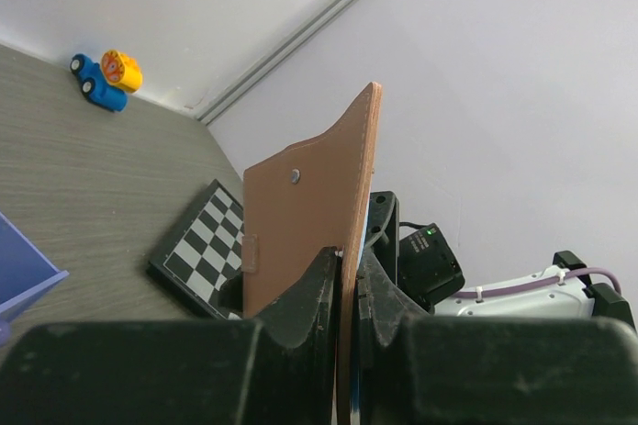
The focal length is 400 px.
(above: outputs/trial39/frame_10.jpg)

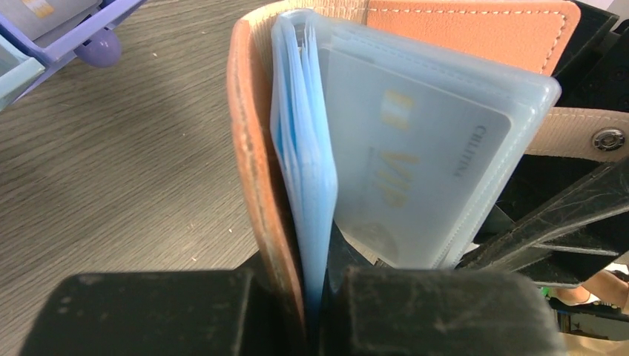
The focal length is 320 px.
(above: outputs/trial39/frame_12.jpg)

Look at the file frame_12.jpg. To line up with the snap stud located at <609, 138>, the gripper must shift right.
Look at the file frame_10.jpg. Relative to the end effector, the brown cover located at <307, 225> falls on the left.
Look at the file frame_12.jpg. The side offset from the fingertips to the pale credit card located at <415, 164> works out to 1.3 in to the right.
